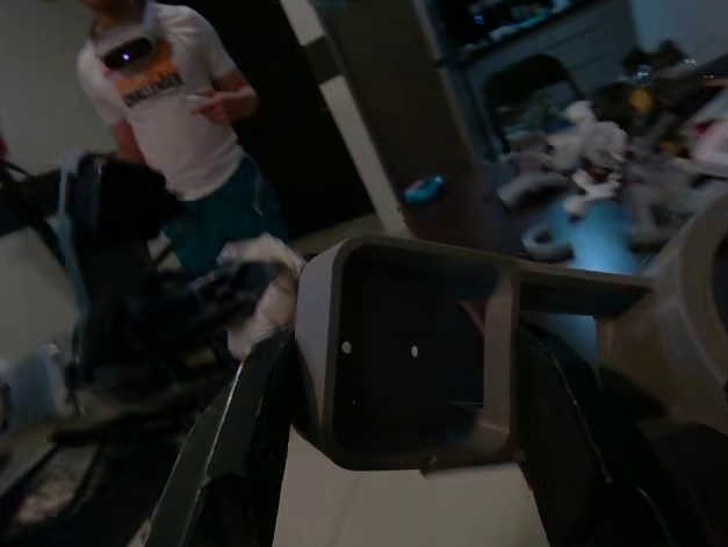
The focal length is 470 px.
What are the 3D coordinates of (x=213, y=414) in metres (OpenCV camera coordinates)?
(-0.024, 0.022, 0.075)

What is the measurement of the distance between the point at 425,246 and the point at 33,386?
10.53 inches

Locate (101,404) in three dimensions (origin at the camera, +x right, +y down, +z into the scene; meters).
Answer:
(-0.143, 0.072, 0.256)

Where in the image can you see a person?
(178,126)

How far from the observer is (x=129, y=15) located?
1223mm

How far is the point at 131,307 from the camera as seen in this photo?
224 mm

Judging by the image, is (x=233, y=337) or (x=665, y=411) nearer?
(x=665, y=411)

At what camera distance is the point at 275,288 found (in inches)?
7.67

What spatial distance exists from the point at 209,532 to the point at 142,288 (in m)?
0.20

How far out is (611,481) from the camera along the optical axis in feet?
0.21

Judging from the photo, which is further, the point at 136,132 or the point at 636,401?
the point at 136,132

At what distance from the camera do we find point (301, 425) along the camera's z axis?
91 millimetres

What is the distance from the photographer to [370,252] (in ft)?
0.32

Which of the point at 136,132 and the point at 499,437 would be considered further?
the point at 136,132

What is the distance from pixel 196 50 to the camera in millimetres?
1281

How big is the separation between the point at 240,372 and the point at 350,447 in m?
0.03

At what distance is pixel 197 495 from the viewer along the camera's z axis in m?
0.06

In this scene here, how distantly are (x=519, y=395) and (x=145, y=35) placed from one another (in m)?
1.44
